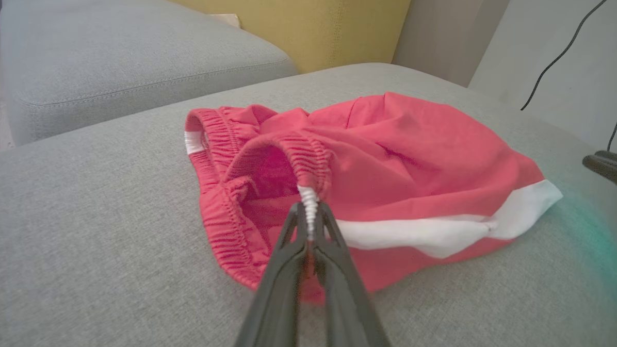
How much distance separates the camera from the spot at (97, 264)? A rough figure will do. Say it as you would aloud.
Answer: thirteen centimetres
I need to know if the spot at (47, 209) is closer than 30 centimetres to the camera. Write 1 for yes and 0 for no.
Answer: 1
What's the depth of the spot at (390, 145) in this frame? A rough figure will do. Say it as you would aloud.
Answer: sixteen centimetres
